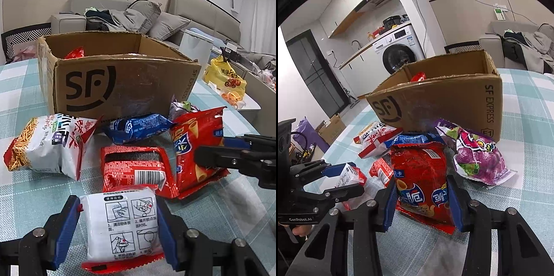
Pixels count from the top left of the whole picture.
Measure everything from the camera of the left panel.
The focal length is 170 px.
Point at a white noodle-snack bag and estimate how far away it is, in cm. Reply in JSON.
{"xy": [49, 149], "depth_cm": 14.6}
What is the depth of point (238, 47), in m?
1.486
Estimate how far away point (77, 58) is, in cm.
14.0
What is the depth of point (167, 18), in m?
1.295
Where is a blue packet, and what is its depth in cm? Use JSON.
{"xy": [137, 126], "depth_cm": 18.2}
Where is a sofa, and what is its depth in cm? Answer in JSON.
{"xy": [68, 23], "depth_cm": 87.3}
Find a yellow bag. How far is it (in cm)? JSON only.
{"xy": [225, 77], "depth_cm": 66.5}
